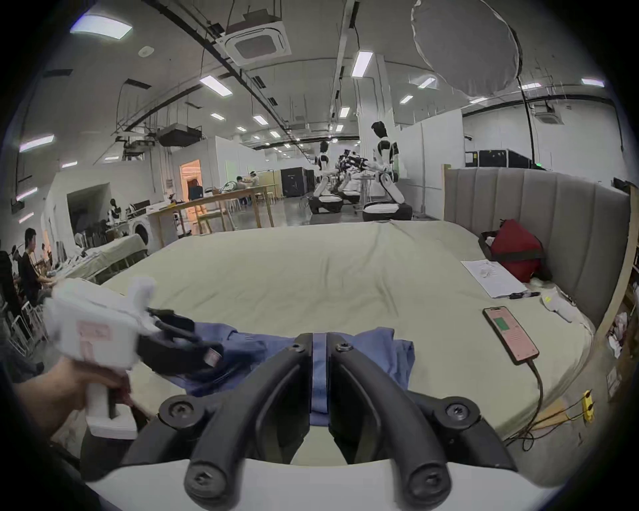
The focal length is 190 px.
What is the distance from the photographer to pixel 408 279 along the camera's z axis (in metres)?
0.47

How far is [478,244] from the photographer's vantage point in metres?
0.62

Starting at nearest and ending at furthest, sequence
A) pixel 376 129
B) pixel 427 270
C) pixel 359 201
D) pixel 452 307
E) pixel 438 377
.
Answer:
1. pixel 438 377
2. pixel 452 307
3. pixel 427 270
4. pixel 376 129
5. pixel 359 201

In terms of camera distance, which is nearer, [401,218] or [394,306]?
[394,306]

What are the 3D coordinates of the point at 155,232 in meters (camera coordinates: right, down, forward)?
(-2.345, -0.333, 2.016)

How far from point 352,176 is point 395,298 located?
4.51 metres

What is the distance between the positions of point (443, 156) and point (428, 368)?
3096mm

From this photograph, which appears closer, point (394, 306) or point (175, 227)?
point (394, 306)

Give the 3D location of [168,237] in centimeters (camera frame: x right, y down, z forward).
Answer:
(-229.6, -28.9, 227.0)

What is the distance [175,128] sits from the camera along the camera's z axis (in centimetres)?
397.1

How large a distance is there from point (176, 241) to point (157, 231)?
145.6 cm

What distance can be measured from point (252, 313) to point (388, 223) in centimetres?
95.0

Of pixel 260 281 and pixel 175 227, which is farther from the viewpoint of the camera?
pixel 175 227

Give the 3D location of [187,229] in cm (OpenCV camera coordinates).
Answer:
(-295.7, -59.8, 355.7)

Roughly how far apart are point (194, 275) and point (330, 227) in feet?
2.51

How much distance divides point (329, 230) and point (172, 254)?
0.97 metres

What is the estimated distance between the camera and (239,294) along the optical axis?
1.579ft

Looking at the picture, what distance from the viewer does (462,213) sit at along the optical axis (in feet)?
2.72

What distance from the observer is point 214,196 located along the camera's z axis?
183.4cm

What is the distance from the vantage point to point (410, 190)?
3.32 meters

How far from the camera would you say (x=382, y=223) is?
1086 mm

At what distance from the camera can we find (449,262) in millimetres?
527

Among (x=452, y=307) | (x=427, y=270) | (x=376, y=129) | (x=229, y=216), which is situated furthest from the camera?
(x=229, y=216)
